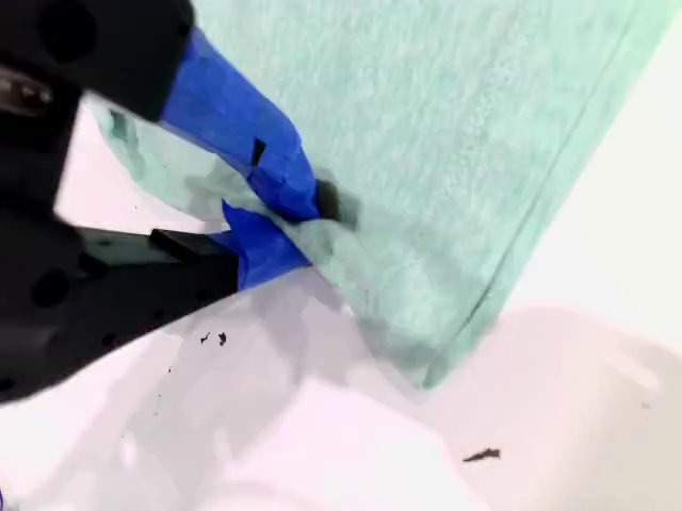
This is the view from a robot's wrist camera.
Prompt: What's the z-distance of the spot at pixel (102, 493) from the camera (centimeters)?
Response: 16.9 cm

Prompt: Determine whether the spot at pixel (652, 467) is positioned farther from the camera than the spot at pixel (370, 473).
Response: No

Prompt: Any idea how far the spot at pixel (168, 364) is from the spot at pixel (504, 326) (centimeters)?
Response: 11.5 cm

